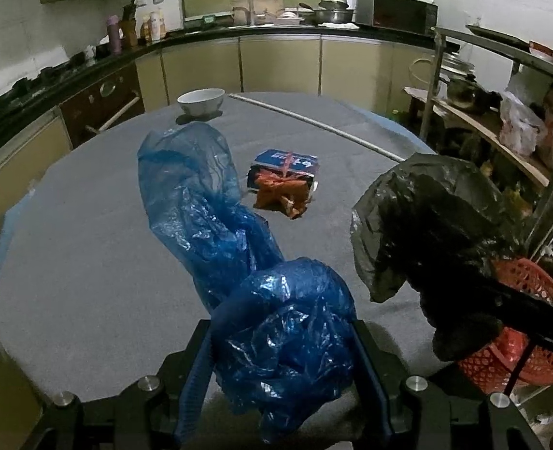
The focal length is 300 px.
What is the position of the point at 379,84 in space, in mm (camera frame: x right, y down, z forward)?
(596, -827, 1525)

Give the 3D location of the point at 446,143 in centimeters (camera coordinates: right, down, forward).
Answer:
(81.7, -40.9, 123.8)

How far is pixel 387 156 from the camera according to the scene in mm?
516

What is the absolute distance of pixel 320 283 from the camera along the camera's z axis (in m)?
0.110

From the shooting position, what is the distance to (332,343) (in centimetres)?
9.5

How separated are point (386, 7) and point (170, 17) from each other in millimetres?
1422

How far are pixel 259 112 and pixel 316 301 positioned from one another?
66.7 centimetres

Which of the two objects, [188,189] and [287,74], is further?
[287,74]

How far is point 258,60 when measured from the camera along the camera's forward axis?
4.673 feet

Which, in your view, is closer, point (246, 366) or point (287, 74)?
point (246, 366)

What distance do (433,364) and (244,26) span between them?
171.0 cm

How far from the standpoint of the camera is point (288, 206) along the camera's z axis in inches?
15.03

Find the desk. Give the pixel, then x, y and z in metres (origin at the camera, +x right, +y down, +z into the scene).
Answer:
[96,247], at (-0.248, 0.027, 0.355)

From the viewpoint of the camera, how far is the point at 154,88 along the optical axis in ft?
4.497

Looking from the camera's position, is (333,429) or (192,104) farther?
(192,104)

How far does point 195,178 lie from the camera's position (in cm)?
12.7

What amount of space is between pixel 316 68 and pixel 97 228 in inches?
57.66

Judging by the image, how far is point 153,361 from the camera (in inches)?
9.37
